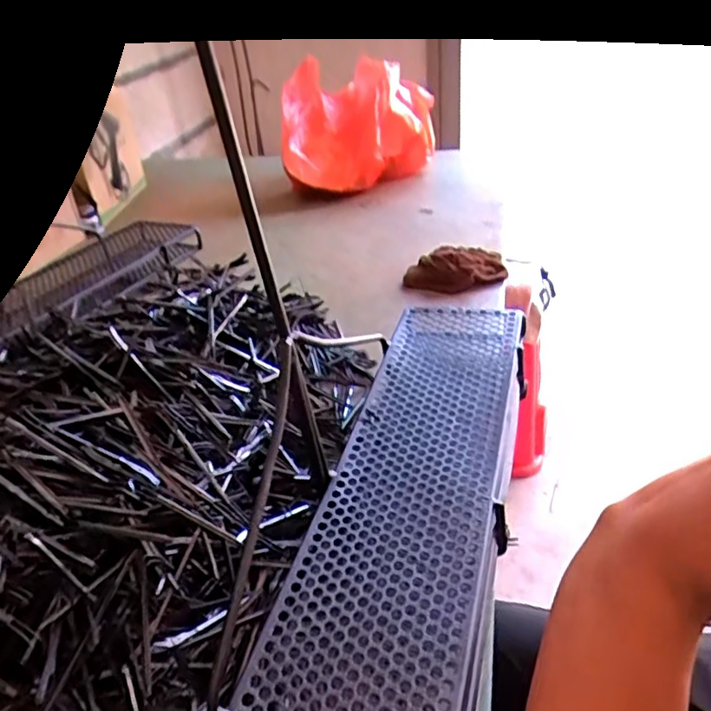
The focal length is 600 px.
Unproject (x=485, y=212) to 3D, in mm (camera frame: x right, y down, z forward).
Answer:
(227, -248, 1035)

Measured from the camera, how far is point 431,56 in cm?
154.3

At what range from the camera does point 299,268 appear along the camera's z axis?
1.037m

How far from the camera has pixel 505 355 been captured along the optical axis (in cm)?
63.3

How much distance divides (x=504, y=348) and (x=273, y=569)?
0.328 m

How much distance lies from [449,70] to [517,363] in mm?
1167

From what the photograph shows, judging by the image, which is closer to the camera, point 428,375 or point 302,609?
point 302,609

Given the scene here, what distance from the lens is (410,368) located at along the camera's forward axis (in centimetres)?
63.5

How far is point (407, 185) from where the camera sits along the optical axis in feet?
3.888

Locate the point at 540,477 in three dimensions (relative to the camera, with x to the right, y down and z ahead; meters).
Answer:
(0.412, 0.271, 1.328)

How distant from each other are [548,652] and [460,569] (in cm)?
14.8

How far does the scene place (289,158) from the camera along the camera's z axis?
3.940 ft

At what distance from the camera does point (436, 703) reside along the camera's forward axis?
362mm

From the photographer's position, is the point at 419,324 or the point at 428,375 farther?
the point at 419,324

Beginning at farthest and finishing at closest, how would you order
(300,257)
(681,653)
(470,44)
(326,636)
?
(470,44) → (300,257) → (326,636) → (681,653)

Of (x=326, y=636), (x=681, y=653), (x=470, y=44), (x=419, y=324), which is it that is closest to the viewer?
(x=681, y=653)

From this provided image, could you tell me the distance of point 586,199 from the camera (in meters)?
0.834

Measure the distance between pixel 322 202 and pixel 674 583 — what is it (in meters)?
1.050

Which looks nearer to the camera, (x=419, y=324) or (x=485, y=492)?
(x=485, y=492)

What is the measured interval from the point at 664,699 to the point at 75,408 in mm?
442

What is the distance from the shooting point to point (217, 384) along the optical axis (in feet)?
1.919

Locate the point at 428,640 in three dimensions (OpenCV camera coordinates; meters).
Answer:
(0.049, 0.190, 0.397)

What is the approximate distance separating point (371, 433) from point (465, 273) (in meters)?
0.390
